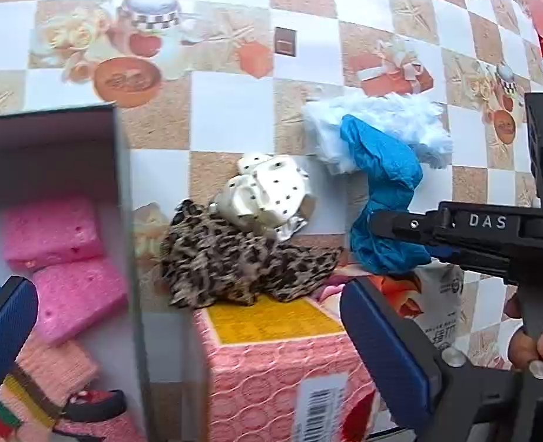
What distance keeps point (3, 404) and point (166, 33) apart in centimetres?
31.7

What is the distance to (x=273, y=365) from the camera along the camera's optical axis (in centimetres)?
13.4

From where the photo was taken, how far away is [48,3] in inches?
8.18

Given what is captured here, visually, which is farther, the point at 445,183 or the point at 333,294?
the point at 445,183

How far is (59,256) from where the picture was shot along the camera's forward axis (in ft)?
0.668

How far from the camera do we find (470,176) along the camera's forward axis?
0.350 metres

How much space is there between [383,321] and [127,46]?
0.827 ft

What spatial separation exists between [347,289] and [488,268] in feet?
0.594

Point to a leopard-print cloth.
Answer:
(232, 264)

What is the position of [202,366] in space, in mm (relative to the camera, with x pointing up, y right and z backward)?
(-66, -28, -152)

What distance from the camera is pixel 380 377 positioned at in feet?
0.302

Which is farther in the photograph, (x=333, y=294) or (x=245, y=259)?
(x=333, y=294)

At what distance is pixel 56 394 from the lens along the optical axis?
0.199 metres

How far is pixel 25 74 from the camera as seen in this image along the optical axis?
0.689ft

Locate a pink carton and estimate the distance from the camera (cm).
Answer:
(273,388), 13.2 cm

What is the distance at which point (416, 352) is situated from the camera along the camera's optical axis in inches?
3.24

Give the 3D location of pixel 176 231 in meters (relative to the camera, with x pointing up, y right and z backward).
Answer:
(-0.007, -0.059, -0.223)

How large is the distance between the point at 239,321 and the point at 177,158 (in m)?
0.134

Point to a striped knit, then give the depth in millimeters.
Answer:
(33, 388), 197 millimeters
